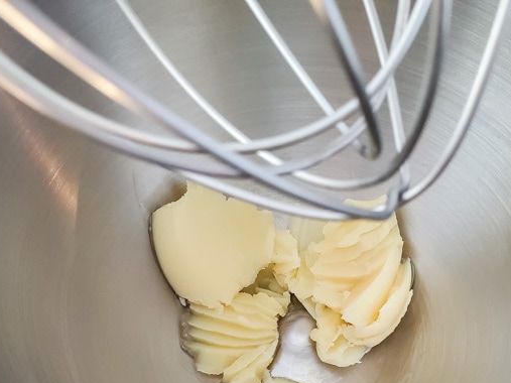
lens-to-pale yellow butter seen at x=266, y=278 distance: 35.0 cm
